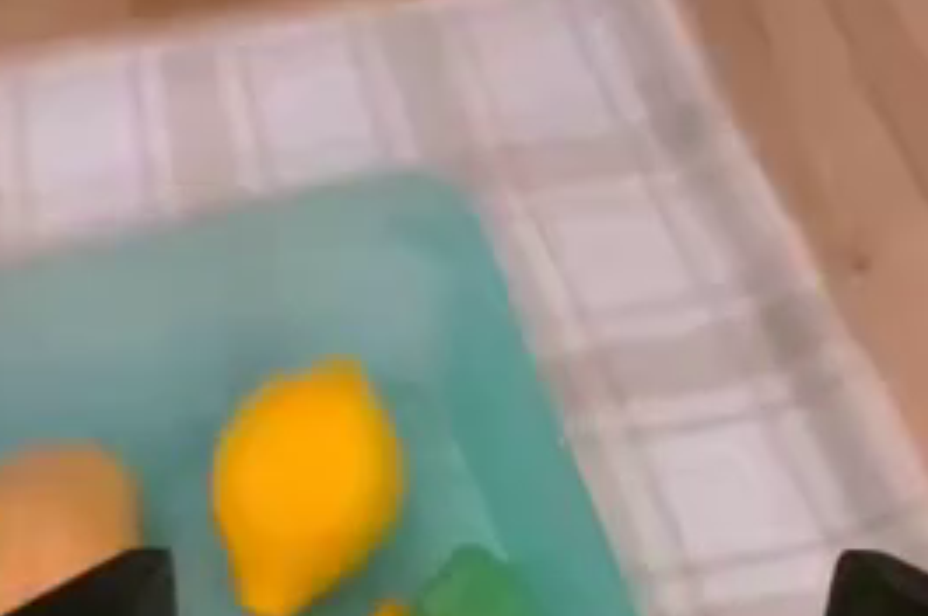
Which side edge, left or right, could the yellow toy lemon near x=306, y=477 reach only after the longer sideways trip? Right.
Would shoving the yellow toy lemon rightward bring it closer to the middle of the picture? Yes.
